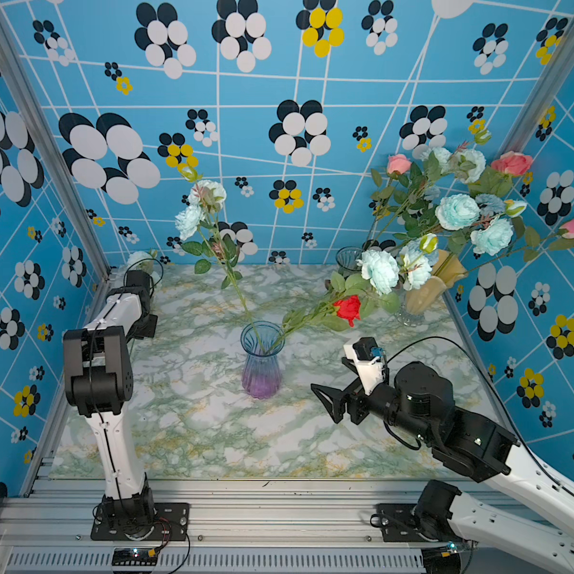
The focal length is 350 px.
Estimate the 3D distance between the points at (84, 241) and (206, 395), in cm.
63.6
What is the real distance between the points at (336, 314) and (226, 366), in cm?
39.2
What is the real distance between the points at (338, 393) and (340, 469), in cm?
33.7
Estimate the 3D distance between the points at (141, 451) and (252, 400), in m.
0.298
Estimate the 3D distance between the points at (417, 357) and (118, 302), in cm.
82.0
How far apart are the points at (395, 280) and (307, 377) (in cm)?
45.8
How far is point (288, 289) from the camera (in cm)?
118.3
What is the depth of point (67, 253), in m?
1.052
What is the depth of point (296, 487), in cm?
81.5
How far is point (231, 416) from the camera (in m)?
0.902
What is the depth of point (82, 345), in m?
0.590
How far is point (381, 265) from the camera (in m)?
0.585
